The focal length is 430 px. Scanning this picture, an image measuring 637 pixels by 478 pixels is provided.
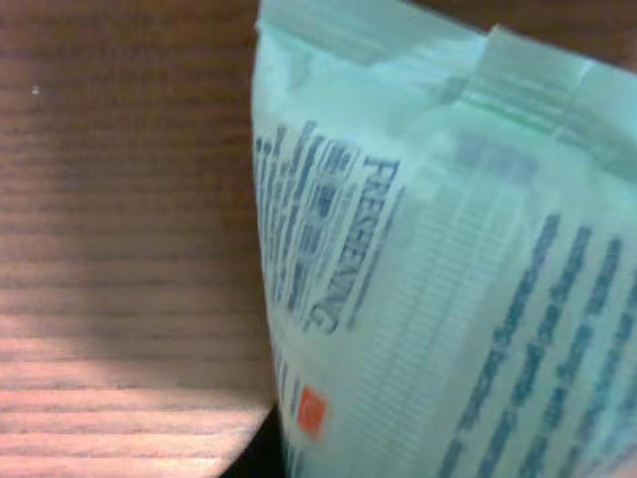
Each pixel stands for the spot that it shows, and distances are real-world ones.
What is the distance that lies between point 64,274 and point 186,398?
0.04 meters

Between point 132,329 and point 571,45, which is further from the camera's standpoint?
point 132,329

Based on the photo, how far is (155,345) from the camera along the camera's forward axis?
96 millimetres

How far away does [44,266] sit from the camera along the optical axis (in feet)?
0.29

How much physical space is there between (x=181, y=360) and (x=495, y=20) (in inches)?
3.58

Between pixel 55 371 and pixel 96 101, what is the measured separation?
0.200 feet

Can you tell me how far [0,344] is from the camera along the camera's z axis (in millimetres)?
96

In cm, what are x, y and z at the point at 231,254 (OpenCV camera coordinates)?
(-1.7, 0.3, 8.7)

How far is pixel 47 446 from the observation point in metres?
0.11

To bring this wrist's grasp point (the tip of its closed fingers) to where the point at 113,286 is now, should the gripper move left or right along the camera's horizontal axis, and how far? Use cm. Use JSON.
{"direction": "left", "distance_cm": 4.7}

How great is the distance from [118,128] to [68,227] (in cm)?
2.3

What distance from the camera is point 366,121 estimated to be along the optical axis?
0.237 feet

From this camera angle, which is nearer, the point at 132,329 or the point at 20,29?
the point at 20,29

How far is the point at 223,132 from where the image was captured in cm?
7.8

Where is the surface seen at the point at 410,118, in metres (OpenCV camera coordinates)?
(0.015, -0.020, 0.071)

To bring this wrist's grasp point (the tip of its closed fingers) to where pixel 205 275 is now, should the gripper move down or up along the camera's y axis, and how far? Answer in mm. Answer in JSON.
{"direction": "up", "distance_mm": 26}

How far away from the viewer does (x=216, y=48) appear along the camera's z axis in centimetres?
7.3

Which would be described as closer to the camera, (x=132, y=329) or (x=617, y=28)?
(x=617, y=28)

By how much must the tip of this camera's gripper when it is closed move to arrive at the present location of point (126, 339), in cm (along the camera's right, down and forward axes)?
(-4.6, -1.2, 0.0)

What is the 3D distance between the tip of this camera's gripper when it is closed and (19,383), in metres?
0.07

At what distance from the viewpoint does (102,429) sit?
4.12 inches

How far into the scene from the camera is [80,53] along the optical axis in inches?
2.93

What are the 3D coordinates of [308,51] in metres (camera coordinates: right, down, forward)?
(-0.002, -0.031, 0.072)

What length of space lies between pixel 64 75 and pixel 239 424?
8.1 centimetres
